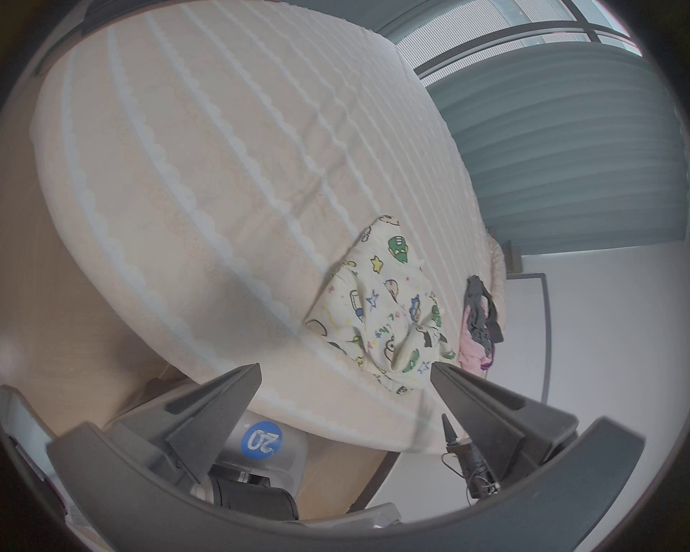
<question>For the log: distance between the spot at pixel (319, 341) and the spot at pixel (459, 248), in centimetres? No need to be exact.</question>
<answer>approx. 64cm</answer>
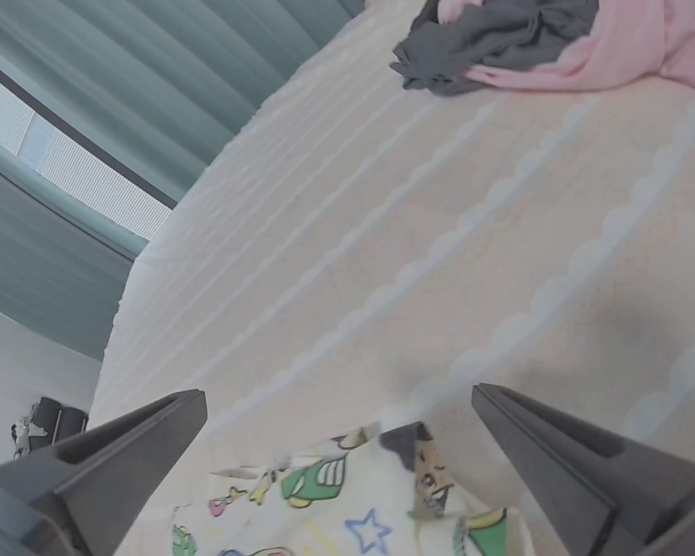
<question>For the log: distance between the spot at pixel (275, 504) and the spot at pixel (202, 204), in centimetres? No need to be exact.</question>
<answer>approx. 79cm</answer>
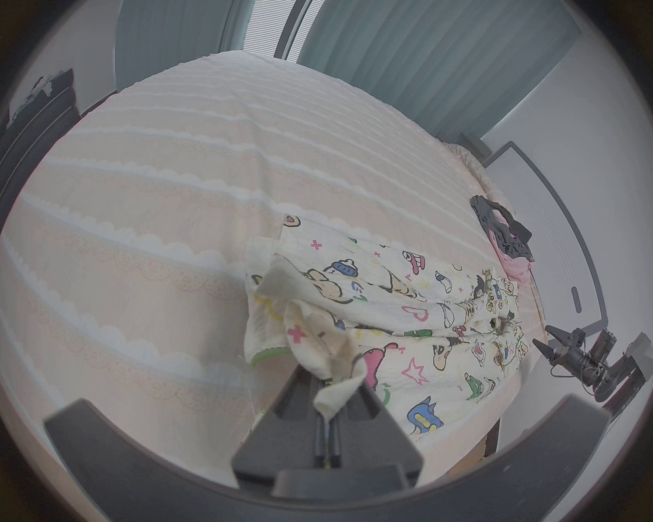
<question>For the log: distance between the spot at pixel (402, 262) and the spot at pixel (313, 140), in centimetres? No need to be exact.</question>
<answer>approx. 23cm</answer>
